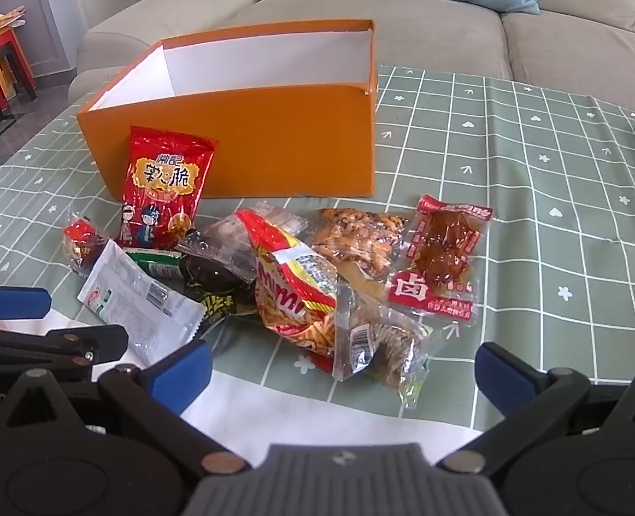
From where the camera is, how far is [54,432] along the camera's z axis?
0.058 m

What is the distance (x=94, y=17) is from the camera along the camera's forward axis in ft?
6.339

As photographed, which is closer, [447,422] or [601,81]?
[447,422]

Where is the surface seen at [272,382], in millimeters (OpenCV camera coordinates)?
(-30, 83, 264)

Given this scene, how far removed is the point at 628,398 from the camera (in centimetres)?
6.3

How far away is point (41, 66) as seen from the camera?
1.939 metres

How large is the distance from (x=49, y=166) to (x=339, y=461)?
62.5cm

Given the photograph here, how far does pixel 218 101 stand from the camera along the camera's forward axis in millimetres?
315

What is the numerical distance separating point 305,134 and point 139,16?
83.2 centimetres

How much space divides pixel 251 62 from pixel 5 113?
2.434 m

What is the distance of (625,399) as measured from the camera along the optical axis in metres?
0.063

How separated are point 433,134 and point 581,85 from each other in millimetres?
341

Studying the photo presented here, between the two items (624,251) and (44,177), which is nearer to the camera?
(624,251)

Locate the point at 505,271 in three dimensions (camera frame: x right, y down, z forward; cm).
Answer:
(14.9, 1.2, 30.3)

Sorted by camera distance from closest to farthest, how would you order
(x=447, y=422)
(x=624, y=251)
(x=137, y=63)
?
(x=447, y=422), (x=624, y=251), (x=137, y=63)

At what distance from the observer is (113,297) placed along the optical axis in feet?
1.013

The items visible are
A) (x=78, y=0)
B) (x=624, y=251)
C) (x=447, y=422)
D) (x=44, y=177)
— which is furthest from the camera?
(x=78, y=0)

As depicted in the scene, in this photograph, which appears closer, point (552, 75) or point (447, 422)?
point (447, 422)

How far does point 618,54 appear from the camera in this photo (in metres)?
0.596

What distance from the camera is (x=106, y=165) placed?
1.246 feet

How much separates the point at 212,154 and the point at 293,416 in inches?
9.00

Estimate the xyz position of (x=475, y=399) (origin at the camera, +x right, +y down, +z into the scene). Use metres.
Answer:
(0.100, 0.092, 0.238)

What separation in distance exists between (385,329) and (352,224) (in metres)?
0.111
